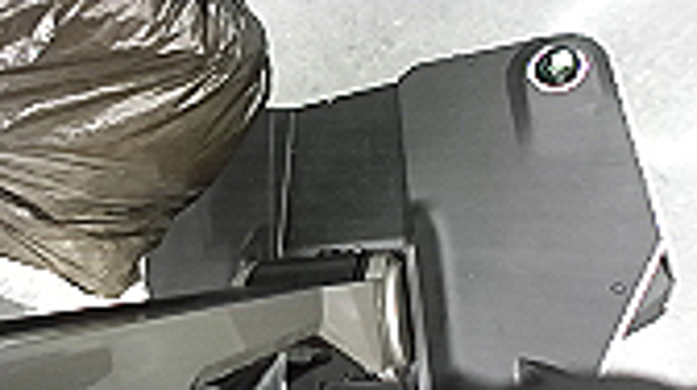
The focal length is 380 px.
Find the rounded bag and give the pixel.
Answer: 109,134
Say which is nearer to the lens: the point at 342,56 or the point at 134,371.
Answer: the point at 134,371
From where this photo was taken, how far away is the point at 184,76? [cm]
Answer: around 28.9 centimetres
